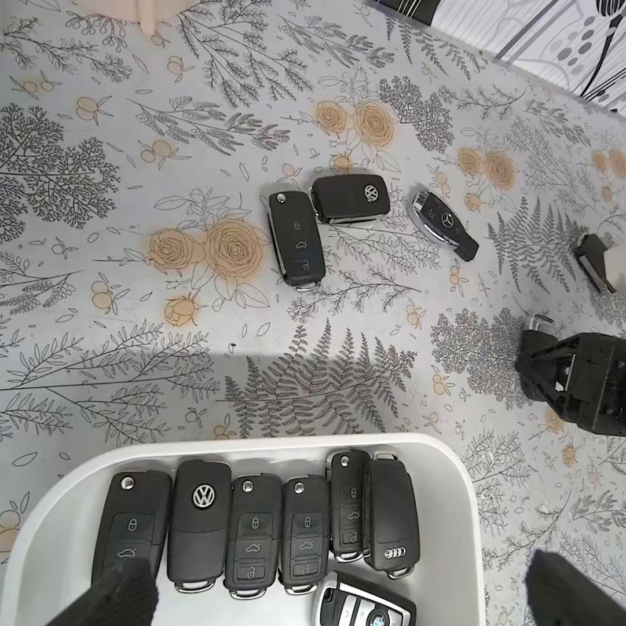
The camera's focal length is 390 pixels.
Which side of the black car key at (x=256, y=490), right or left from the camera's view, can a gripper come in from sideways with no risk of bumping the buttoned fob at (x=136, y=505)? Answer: right
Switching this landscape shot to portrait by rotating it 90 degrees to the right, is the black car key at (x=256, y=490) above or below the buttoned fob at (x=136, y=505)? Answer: below
